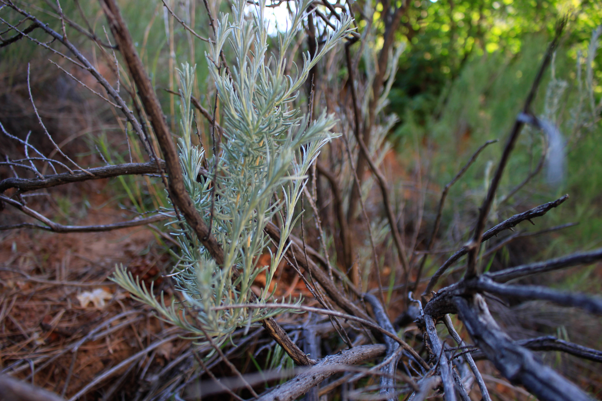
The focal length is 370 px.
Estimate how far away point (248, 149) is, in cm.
45.7
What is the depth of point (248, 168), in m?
0.467
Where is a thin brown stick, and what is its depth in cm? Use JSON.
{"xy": [506, 156], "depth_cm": 35.1}
